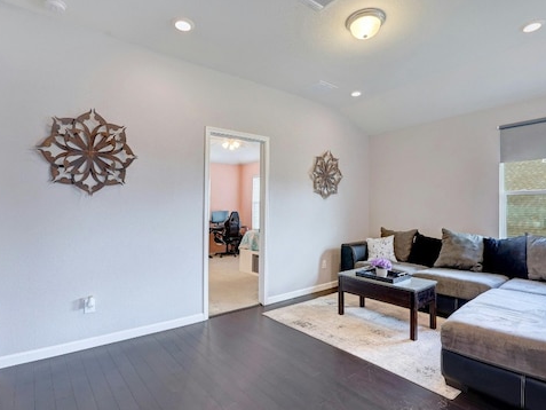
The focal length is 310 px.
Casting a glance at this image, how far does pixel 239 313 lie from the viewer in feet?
12.3

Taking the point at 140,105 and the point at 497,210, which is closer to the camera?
the point at 140,105

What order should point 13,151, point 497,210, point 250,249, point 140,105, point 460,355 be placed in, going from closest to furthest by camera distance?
1. point 460,355
2. point 13,151
3. point 140,105
4. point 497,210
5. point 250,249

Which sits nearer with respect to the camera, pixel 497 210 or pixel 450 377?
pixel 450 377

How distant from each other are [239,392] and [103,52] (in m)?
3.15

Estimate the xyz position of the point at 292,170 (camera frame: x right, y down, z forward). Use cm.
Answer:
(29, -49, 435)

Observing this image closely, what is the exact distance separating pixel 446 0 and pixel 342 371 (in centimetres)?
296

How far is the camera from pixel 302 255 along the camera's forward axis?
14.6 feet

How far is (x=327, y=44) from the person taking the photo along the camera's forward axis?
297 cm

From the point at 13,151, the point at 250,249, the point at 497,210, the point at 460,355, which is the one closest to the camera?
the point at 460,355

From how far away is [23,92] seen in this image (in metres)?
2.66

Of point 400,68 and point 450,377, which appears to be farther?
point 400,68

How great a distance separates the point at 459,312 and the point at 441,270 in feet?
4.92

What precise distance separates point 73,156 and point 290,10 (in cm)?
222

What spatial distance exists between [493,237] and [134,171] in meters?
4.39

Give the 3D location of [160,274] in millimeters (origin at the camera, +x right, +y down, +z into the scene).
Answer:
(-1148, 720, 3275)

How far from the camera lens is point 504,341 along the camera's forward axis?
5.94ft

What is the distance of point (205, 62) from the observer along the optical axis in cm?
345

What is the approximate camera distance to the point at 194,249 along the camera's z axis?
11.4 feet

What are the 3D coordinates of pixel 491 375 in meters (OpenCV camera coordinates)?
(1.38, 1.07, 1.84)

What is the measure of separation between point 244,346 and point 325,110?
355 centimetres

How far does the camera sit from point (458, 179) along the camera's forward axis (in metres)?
4.22

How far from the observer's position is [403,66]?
3399mm
